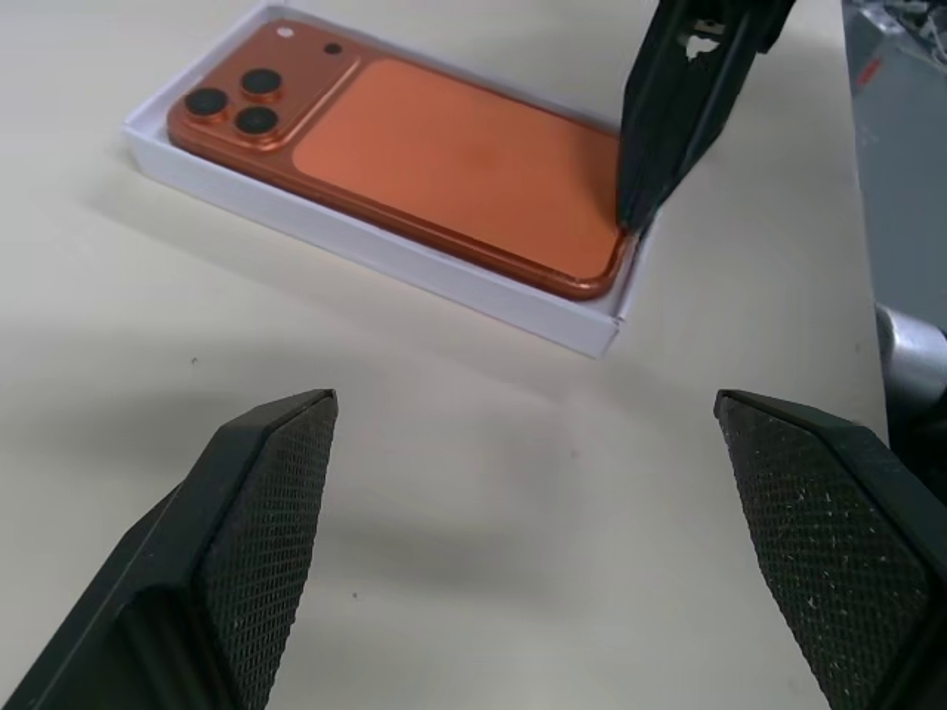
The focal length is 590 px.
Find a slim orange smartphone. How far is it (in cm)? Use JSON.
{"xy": [497, 181], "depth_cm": 19.3}
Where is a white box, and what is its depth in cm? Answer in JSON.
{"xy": [586, 326], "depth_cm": 17.6}
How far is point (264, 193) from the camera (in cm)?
18.7
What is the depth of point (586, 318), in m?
0.174
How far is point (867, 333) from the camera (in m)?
0.207
